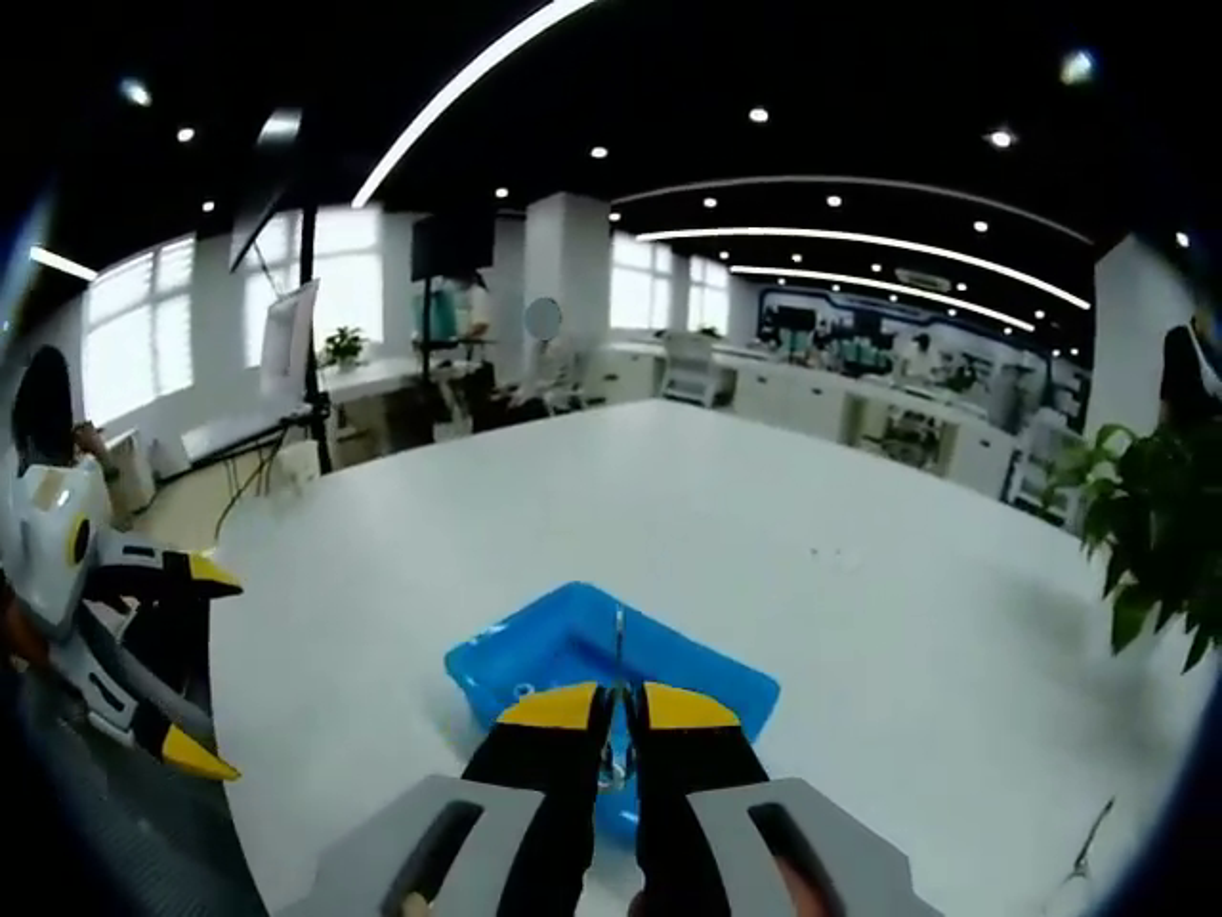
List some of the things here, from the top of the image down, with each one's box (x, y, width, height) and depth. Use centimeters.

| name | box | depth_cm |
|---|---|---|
| black monitor | [411, 208, 84, 73] | 149.7 |
| black monitor | [773, 306, 44, 26] | 480.3 |
| black monitor | [853, 309, 29, 29] | 435.6 |
| green potted plant | [321, 327, 46, 44] | 241.4 |
| white office chair | [661, 332, 59, 75] | 292.2 |
| white cabinet | [586, 350, 73, 55] | 339.2 |
| white office chair | [540, 350, 52, 66] | 229.5 |
| white cabinet | [733, 369, 57, 57] | 256.5 |
| white cabinet | [785, 378, 63, 63] | 230.0 |
| blue plastic tray | [445, 583, 334, 259] | 29.0 |

